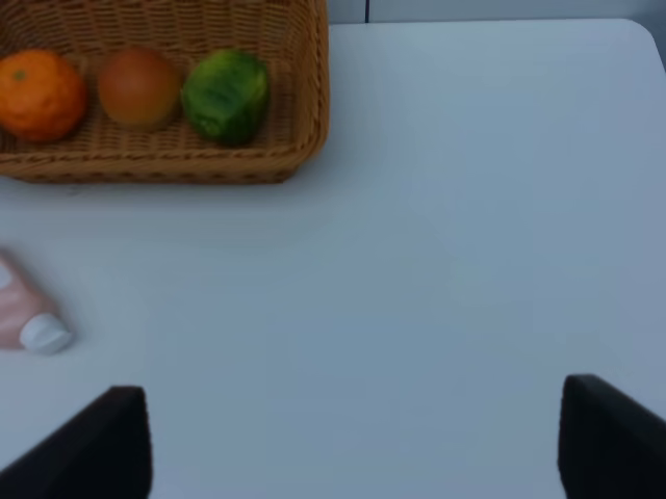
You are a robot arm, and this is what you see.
If you subtract the horizontal image position of the orange located at (x=43, y=90) from that of the green fruit located at (x=225, y=90), measured from the left edge, is the result positive? -> yes
If the arm must stay on the far side of the green fruit located at (x=225, y=90) from the bottle located at (x=31, y=326), which side of the green fruit located at (x=225, y=90) should it be on, left or right? -> right
If you read the photo like a line of Hebrew text, does the orange located at (x=43, y=90) come before or after the middle? -> after
